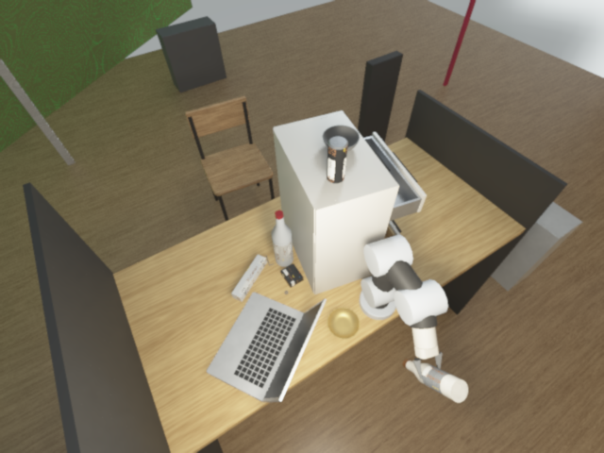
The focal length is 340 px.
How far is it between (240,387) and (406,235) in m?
0.908

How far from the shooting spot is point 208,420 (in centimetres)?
108.6

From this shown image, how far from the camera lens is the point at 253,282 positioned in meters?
1.372

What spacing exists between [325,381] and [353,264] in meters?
1.080

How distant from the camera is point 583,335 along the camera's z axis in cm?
214.6

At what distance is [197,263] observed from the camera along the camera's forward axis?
1.442 meters

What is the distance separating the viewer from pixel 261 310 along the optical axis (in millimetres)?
1294

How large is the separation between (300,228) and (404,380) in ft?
4.413

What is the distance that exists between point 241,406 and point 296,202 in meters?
0.687

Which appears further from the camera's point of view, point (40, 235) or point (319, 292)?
point (319, 292)

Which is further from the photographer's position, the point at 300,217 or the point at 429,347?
the point at 300,217

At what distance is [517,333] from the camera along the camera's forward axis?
2163mm

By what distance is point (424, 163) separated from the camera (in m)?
1.783

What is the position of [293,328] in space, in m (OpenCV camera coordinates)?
(-0.033, 0.374, 1.249)

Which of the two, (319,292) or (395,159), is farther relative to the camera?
(319,292)

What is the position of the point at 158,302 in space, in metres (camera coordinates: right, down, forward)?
(-0.563, 0.297, 1.338)

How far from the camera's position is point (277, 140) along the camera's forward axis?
113.7 cm
